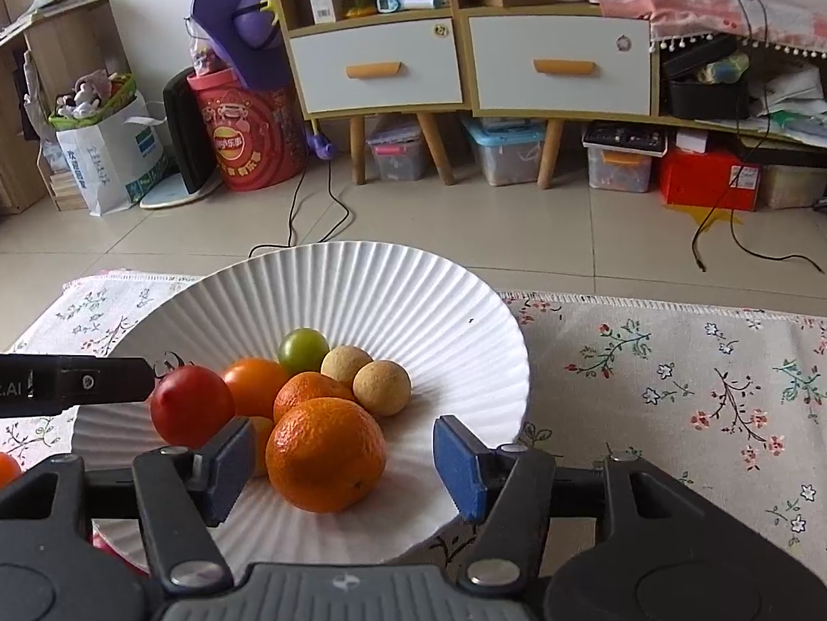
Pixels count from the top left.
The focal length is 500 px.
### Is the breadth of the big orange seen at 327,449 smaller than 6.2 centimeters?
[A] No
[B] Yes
B

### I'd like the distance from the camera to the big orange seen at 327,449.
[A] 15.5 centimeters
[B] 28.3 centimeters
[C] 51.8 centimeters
A

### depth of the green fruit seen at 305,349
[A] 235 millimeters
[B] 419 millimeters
A

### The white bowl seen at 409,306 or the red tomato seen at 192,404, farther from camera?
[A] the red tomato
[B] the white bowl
B

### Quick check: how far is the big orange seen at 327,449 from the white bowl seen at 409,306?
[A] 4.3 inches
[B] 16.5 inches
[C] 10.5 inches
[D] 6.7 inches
A

